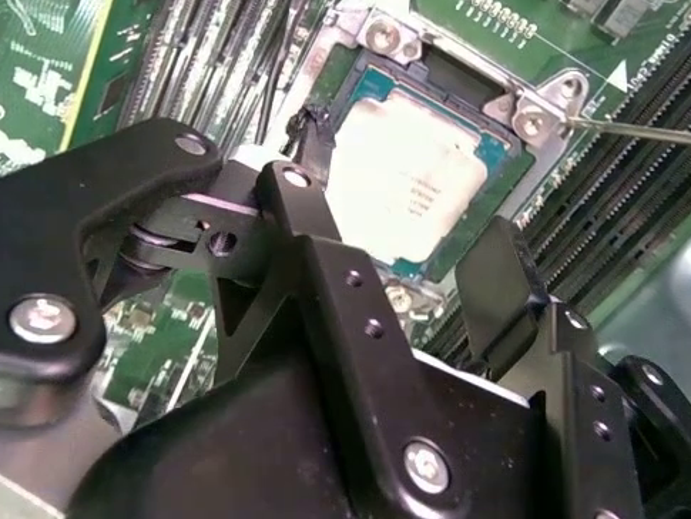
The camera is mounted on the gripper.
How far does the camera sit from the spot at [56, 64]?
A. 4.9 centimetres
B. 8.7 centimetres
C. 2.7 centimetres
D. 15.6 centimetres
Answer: D
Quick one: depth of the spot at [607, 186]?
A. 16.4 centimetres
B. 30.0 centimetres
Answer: A
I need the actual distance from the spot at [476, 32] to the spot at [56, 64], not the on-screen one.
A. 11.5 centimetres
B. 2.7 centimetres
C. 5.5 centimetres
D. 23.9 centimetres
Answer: A
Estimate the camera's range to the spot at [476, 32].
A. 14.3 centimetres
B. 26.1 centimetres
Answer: A
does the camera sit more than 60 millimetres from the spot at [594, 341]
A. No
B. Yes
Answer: B
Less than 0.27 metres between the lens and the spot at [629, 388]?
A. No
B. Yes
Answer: B
